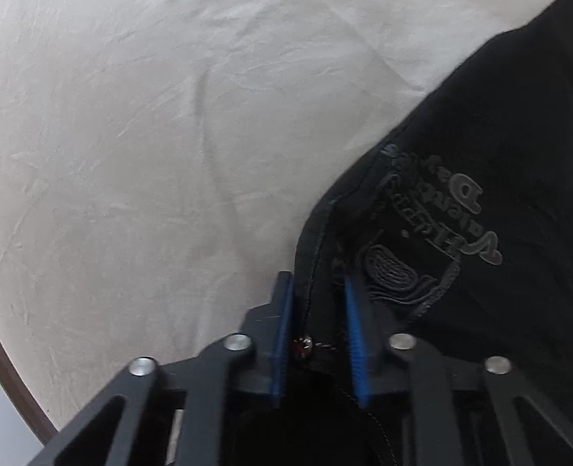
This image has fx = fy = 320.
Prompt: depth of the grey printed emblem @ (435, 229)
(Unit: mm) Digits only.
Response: 144

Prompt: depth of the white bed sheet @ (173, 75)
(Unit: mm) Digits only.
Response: 158

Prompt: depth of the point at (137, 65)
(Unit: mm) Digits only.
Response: 157

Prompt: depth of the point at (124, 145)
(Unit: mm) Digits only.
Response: 152

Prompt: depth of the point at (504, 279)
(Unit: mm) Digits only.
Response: 146

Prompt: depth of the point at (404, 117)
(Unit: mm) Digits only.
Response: 157

